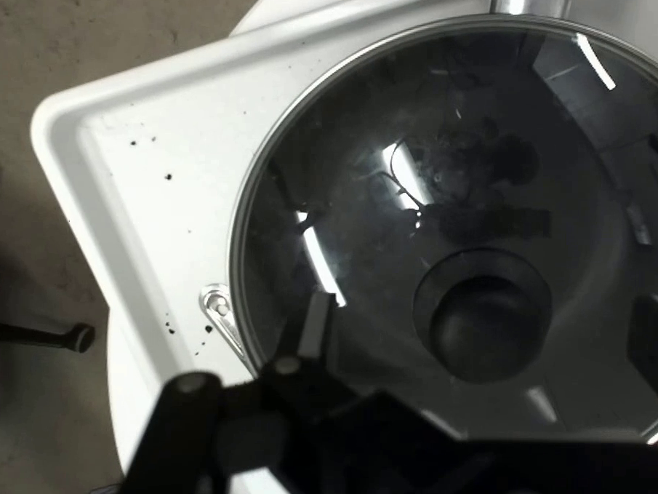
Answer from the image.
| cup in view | No. |
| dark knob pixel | (489, 331) |
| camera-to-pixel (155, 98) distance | 35.8 cm. |
